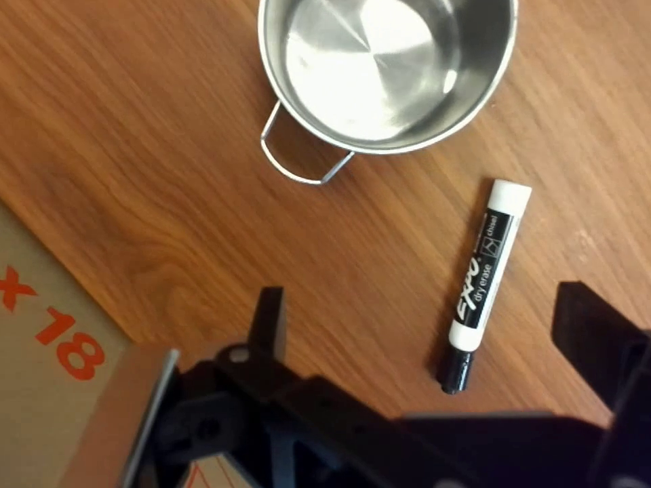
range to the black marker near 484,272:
0.269 m
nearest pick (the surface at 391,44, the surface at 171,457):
The surface at 171,457
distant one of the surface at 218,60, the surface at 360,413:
The surface at 218,60
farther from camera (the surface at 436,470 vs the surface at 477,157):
The surface at 477,157
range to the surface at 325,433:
0.081 m
